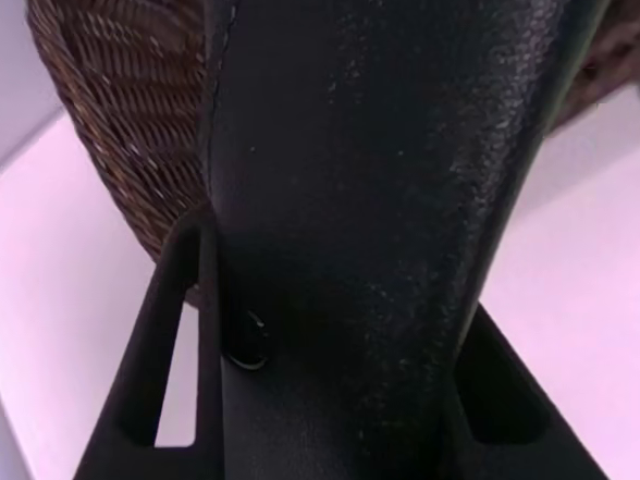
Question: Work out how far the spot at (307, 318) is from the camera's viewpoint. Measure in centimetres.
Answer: About 8.5 centimetres

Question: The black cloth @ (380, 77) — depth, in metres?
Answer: About 0.070 metres

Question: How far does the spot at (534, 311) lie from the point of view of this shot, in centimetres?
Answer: About 33.8 centimetres

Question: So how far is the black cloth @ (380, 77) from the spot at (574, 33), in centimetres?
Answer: About 1.7 centimetres

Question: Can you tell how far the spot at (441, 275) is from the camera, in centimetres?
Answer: About 7.2 centimetres

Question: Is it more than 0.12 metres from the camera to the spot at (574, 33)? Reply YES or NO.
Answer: NO

